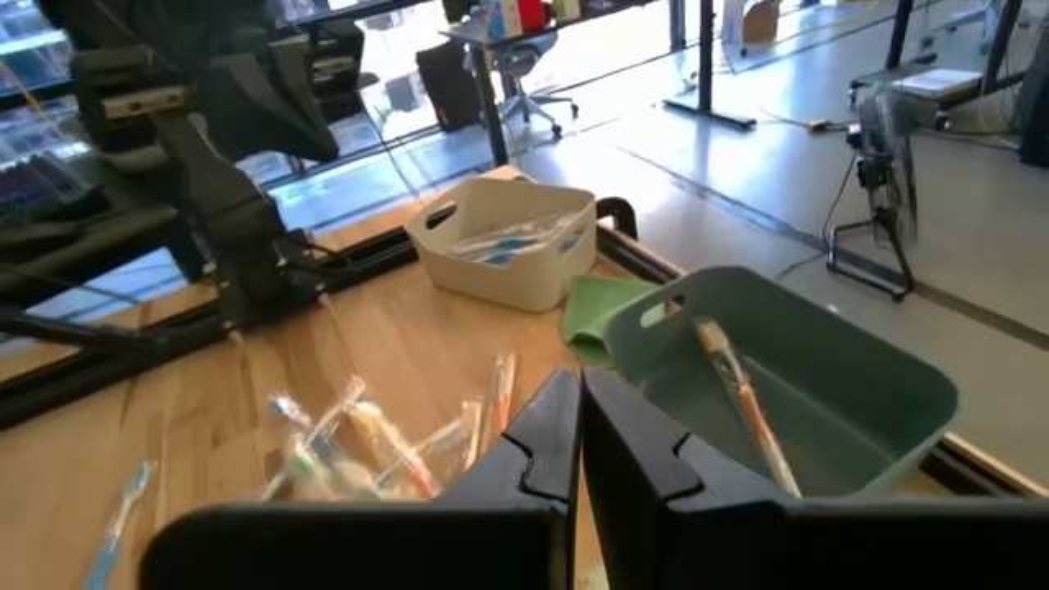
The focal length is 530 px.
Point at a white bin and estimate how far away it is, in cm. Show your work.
Position in the image: (497, 204)
Edge pixels: (406, 227), (596, 257)
Size in the image = √((596 − 406)² + (257 − 227)²) = 192 px
Real size ≈ 22.2 cm
Distance = focal length × real size ÷ size in the image = 530 × 22.2 ÷ 192 = 61.3 cm
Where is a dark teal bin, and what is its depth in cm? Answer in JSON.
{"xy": [858, 402], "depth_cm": 37.3}
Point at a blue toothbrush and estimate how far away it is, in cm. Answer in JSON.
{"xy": [104, 564], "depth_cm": 39.5}
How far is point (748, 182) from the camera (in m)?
2.446
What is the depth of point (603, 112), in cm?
349.8
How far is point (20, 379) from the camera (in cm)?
59.2
